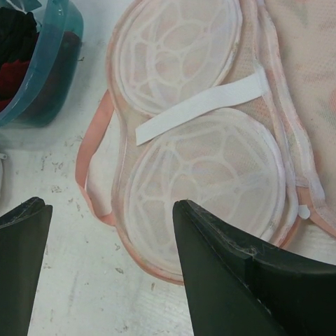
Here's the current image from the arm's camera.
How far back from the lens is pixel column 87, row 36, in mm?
I'd say 434 mm.
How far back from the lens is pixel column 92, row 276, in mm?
I'd say 327 mm.
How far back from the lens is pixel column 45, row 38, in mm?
I'd say 346 mm.
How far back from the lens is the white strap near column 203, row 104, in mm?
I'd say 287 mm.
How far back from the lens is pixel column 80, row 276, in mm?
I'd say 336 mm.
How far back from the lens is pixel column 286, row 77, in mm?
I'd say 281 mm.
